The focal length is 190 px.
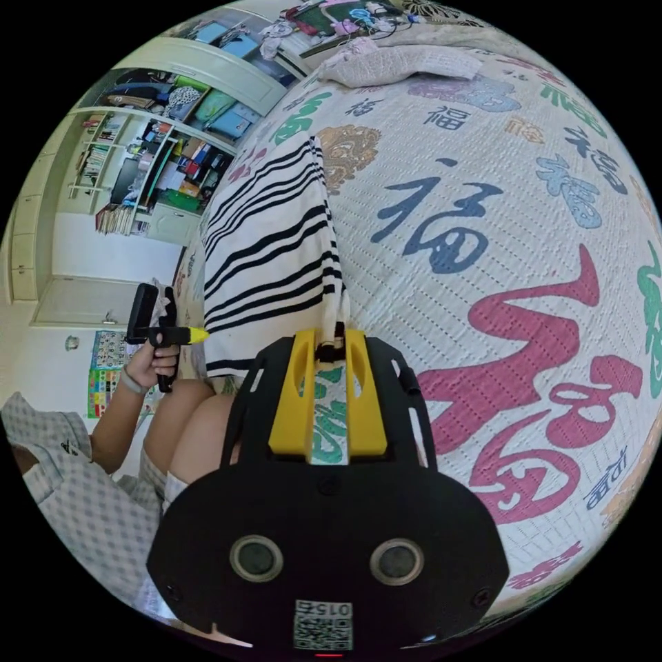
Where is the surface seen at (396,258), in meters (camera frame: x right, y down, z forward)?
(0.049, -0.059, 0.136)

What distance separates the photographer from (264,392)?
0.253 ft

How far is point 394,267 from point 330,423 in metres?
0.140

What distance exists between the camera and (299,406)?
2.85 inches

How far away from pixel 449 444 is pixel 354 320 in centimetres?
11.8

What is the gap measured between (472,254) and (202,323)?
1.457 ft

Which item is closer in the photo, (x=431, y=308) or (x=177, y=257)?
(x=431, y=308)

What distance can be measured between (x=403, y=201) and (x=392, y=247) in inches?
1.80

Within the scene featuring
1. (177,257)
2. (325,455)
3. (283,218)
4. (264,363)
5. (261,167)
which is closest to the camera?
(264,363)

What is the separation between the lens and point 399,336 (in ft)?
0.438

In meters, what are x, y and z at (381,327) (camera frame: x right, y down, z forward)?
(0.037, -0.006, 0.142)

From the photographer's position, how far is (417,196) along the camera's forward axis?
0.125 metres

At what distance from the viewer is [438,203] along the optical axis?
0.380 feet

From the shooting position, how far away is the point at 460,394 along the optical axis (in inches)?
4.22

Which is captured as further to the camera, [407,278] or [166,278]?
[166,278]

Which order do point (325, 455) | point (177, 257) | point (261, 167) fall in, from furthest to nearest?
point (177, 257)
point (261, 167)
point (325, 455)

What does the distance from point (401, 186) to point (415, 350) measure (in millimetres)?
140

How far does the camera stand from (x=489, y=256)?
9.7cm

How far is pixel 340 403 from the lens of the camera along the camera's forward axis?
158 mm

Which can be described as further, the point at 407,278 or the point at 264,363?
the point at 407,278

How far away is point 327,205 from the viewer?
6.91 inches

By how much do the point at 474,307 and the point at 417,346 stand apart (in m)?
0.047

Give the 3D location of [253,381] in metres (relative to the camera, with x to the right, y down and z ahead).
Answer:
(-0.036, 0.021, 0.082)
